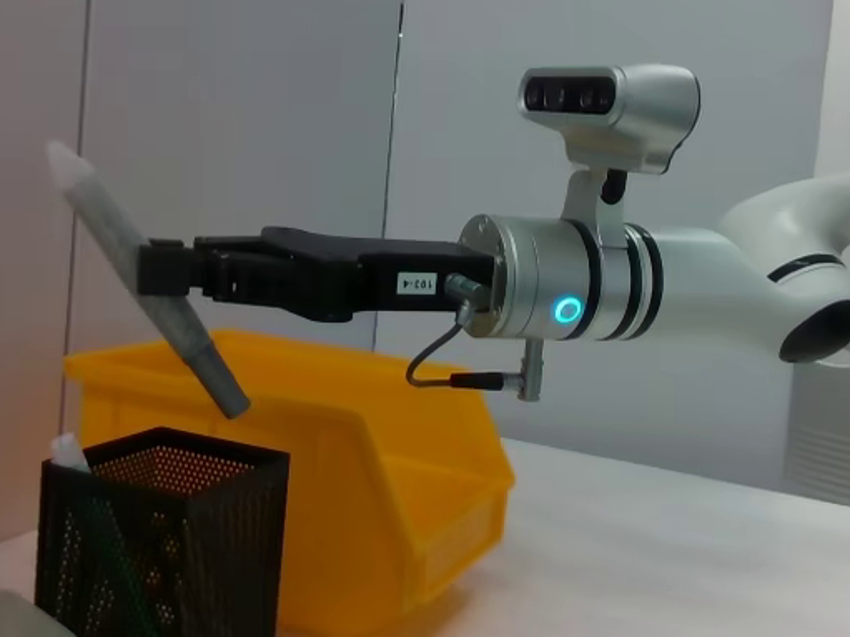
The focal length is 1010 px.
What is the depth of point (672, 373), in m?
0.953
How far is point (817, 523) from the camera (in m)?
0.775
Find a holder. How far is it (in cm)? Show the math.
Location: (165, 538)
Edges: (38, 528), (284, 540)
Size in the image = sqrt((284 - 38)**2 + (540 - 528)**2) = 246 px
Actual size ~ 9.8 cm
Distance from the camera = focal length * actual size / size in the image = 1010 * 9.8 / 246 = 40.2 cm
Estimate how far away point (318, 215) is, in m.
0.895
